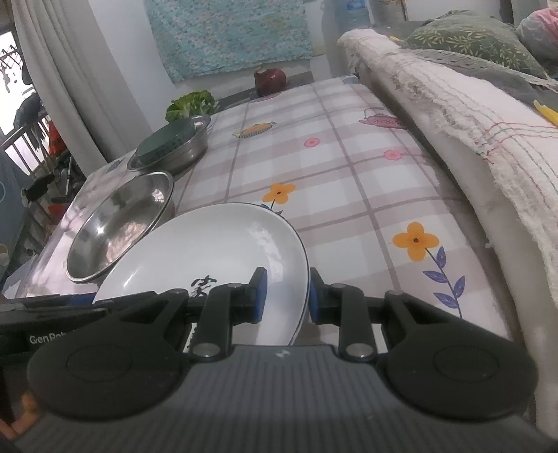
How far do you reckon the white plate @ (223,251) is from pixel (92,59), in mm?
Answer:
Approx. 2021 mm.
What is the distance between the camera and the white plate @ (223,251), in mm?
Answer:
Approx. 194 mm.
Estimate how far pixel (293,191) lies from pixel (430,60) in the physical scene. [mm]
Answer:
Approx. 345 mm.
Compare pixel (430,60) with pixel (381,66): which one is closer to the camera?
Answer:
Pixel (430,60).
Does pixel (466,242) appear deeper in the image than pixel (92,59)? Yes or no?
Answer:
No.
